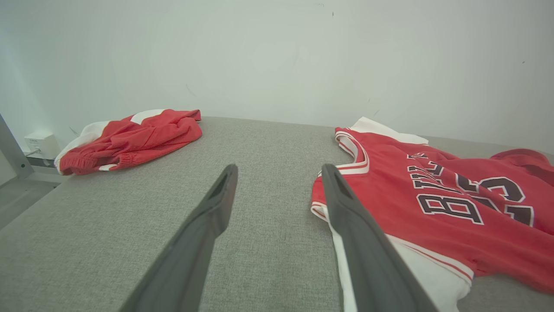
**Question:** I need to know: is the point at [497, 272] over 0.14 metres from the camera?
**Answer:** yes

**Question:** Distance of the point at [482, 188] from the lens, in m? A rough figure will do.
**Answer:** 0.27 metres

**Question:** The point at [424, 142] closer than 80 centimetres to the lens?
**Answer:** yes

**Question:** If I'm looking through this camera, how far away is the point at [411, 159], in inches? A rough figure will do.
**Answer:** 12 inches

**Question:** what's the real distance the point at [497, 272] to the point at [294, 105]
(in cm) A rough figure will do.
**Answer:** 55 centimetres

